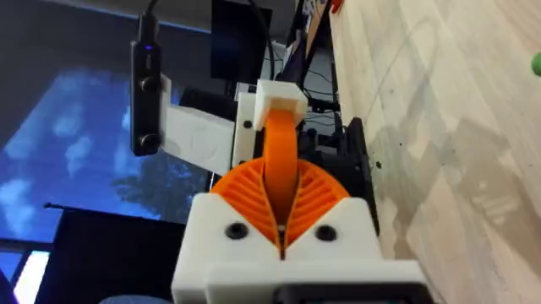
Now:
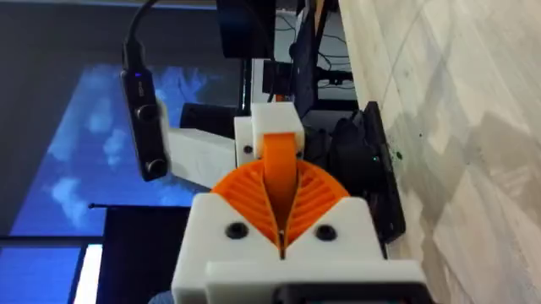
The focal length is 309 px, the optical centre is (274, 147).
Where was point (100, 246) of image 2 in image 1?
[46, 253]
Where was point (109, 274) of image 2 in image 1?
[51, 282]
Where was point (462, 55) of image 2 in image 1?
[444, 71]
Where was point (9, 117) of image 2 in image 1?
out of view
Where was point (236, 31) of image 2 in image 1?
[226, 53]
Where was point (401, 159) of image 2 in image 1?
[380, 168]
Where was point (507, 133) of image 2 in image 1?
[480, 134]
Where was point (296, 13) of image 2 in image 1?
[286, 46]
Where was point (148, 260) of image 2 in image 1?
[98, 272]
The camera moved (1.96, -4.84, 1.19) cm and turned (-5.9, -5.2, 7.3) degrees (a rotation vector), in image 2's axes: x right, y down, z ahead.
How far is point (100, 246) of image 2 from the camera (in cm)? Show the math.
In image 1: (46, 253)
Lens distortion: small
Without the rotation = (46, 253) rotated by (5.9, 5.2, -7.3) degrees = (105, 237)
Disparity in y = 237 - 246 = -9 px, too small to triangulate
Depth by eye ≈ 227.4 cm
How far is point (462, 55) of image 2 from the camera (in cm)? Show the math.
In image 1: (444, 71)
Lens distortion: small
Without the rotation = (444, 71) rotated by (5.9, 5.2, -7.3) degrees = (475, 6)
Disparity in y = 6 - 55 = -49 px
Pixels from centre = 6 - 147 = -141 px
Depth = (focal length · move down - pixels from centre · move ahead) / disparity = (309 · (-4.84) - (-141) · 1.19) / (-49) = (-1495.56 - (-167.79)) / (-49) = -1327.77 / (-49) = 27.1 cm
